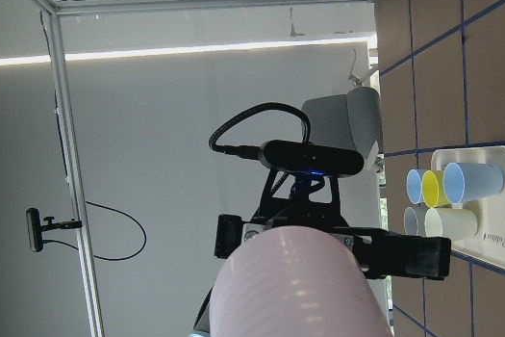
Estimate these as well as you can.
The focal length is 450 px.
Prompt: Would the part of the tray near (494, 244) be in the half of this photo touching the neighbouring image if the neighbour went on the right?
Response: yes

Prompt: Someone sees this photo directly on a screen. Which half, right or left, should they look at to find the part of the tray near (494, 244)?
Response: right

